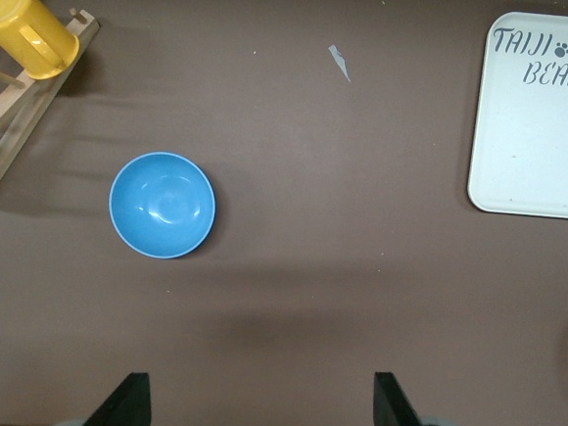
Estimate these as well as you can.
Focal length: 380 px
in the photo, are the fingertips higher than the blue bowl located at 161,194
no
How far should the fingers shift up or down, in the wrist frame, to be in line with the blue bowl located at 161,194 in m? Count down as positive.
-0.089
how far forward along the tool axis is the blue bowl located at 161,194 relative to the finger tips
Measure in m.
0.358
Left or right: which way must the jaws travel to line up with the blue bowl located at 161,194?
left
